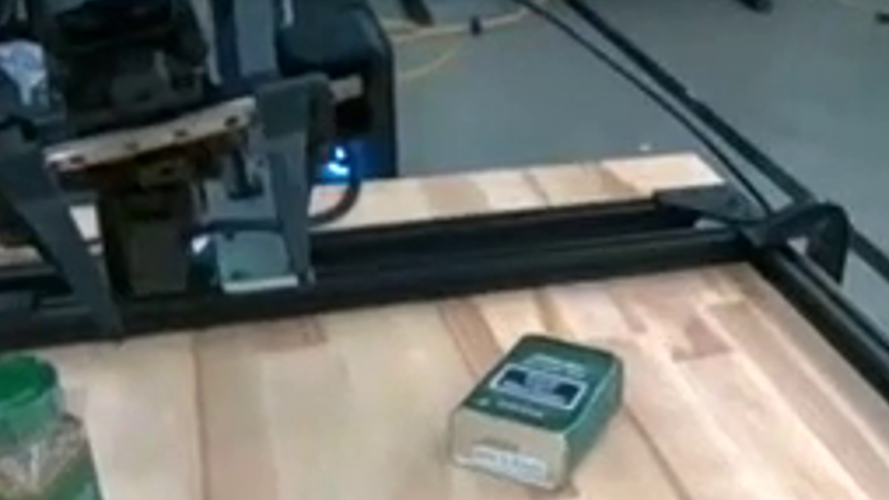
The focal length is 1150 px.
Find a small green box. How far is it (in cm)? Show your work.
Pixel: (537, 410)
Edges: (486, 376), (591, 446)
Apparent span = √((591 − 486)² + (446 − 376)²) = 126 px
Real span ≈ 6.3 cm
Distance from the camera = focal length × real span ÷ apparent span = 1150 × 6.3 ÷ 126 = 57.5 cm
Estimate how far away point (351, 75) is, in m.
0.453
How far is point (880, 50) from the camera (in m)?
4.223
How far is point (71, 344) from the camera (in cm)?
62.2
